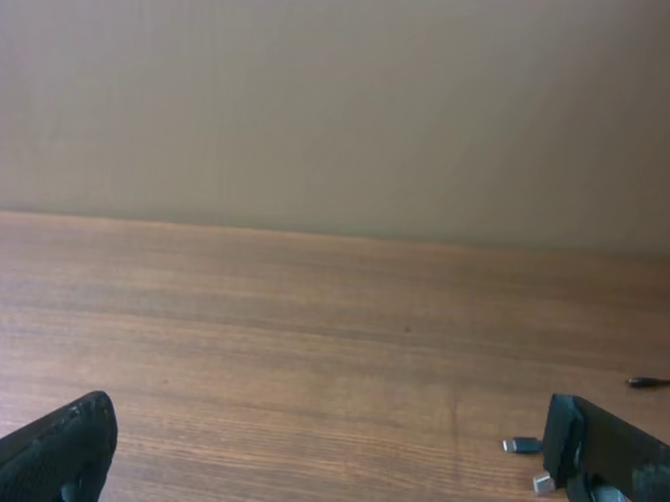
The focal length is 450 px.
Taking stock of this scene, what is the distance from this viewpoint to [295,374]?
376mm

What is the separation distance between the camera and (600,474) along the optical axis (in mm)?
79

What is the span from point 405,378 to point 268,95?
1.271 feet

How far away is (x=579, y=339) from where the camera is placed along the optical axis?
1.424ft

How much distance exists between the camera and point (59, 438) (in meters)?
0.076

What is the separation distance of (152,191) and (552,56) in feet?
1.795

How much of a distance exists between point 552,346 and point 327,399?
22.2cm

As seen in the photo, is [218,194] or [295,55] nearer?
[295,55]

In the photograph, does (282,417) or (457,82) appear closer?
(282,417)

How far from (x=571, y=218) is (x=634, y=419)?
0.326 meters

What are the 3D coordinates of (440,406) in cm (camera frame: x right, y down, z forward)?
(8.1, 12.0, 34.9)

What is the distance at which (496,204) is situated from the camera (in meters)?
0.607

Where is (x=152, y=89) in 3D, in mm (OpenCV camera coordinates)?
(-235, -208, 582)

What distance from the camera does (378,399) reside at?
354 mm

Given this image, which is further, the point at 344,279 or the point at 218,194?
the point at 218,194

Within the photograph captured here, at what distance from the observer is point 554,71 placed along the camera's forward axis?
1.728 ft

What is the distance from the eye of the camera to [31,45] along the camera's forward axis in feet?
1.873
